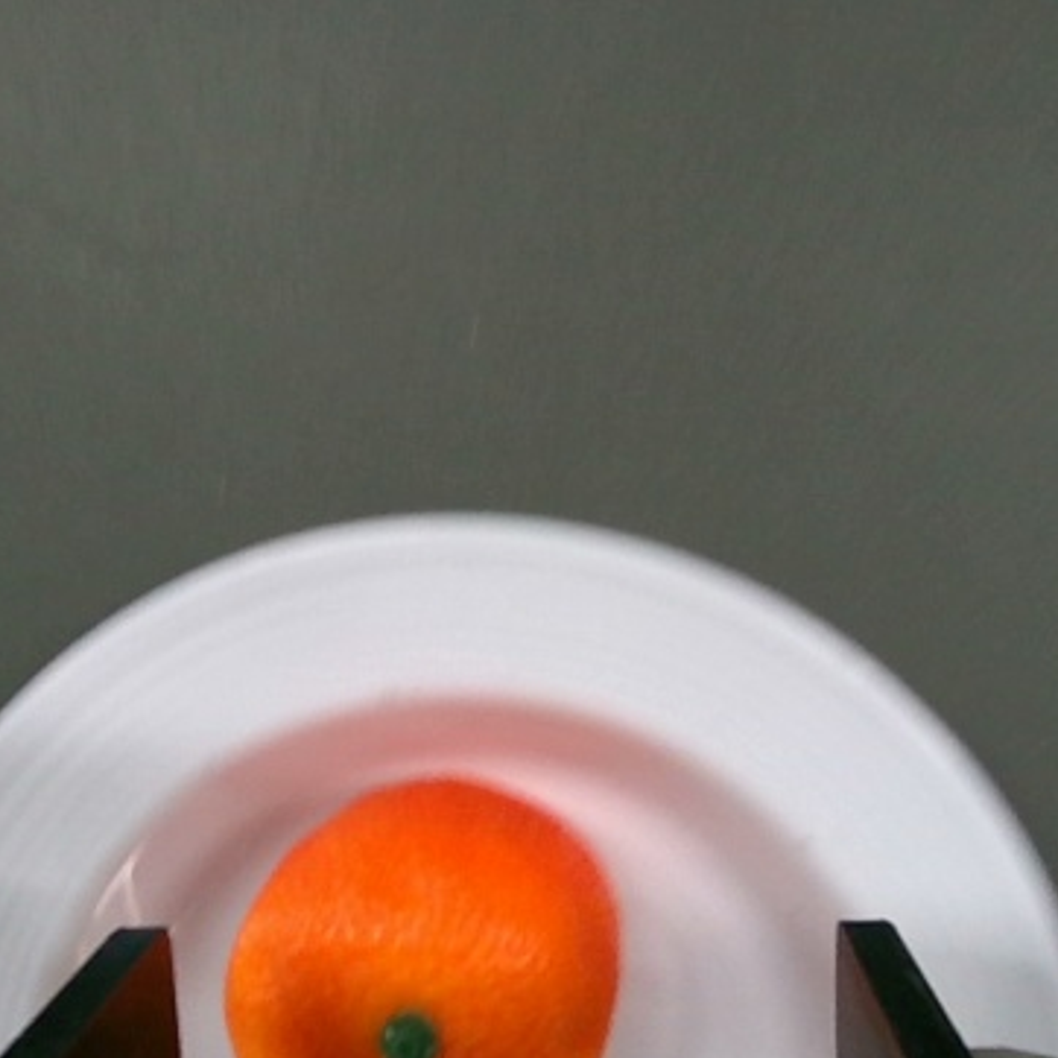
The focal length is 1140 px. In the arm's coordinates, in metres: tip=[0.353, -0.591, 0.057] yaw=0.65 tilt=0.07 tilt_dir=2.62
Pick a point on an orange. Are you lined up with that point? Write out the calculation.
Orange: pixel (419, 998)
Spot straight below the gripper: (513, 986)
Offset right in the image ~ -0.014 m
Offset up in the image ~ 0.000 m
Image right, in the arm's axes = (cos(yaw), sin(yaw)) = (cos(0.65), sin(0.65)) = (0.796, 0.605)
Image up, in the arm's axes = (-sin(yaw), cos(yaw)) = (-0.605, 0.796)
Move = offset right * image right + offset up * image up = -0.014 * (0.796, 0.605) + 0.000 * (-0.605, 0.796) = (-0.011, -0.008) m
New position = tip + move = (0.353, -0.591) + (-0.011, -0.008) = (0.342, -0.599) m
Length of the move = sqrt((-0.011)**2 + (-0.008)**2) = 0.014 m
Lined up (within 0.02 m)? 0.014 < 0.02, so yes
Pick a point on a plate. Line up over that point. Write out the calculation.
Plate: pixel (764, 790)
Spot straight below the gripper: (513, 986)
Offset right in the image ~ 0.041 m
Offset up in the image ~ 0.023 m
Image right, in the arm's axes = (cos(yaw), sin(yaw)) = (cos(0.65), sin(0.65)) = (0.796, 0.605)
Image up, in the arm's axes = (-sin(yaw), cos(yaw)) = (-0.605, 0.796)
Move = offset right * image right + offset up * image up = 0.041 * (0.796, 0.605) + 0.023 * (-0.605, 0.796) = (0.019, 0.043) m
New position = tip + move = (0.353, -0.591) + (0.019, 0.043) = (0.372, -0.548) m
Length of the move = sqrt(0.019**2 + 0.043**2) = 0.047 m
Lined up to begin with (within 0.02 m)? 0.047 >= 0.02, so no
